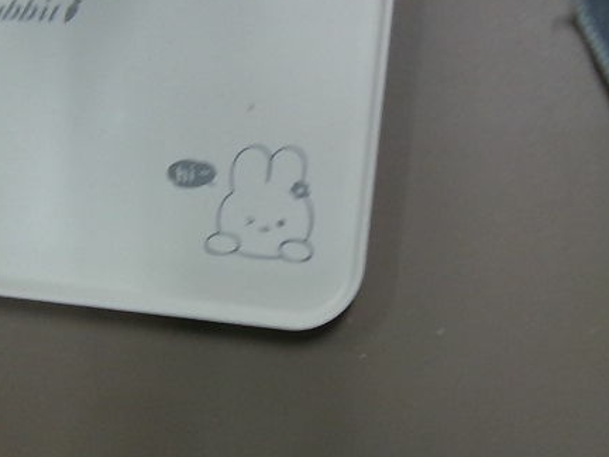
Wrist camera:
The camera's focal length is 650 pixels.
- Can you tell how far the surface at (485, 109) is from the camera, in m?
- The depth is 0.352 metres.
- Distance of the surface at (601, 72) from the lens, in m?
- Looks like 0.346 metres.
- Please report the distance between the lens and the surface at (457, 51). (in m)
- 0.359 metres from the camera.
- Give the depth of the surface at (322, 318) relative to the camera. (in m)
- The surface at (322, 318) sits about 0.334 metres away.
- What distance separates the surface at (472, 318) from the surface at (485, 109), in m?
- Roughly 0.112 metres in a straight line.
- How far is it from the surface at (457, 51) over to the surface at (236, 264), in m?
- Best guess: 0.169 metres.
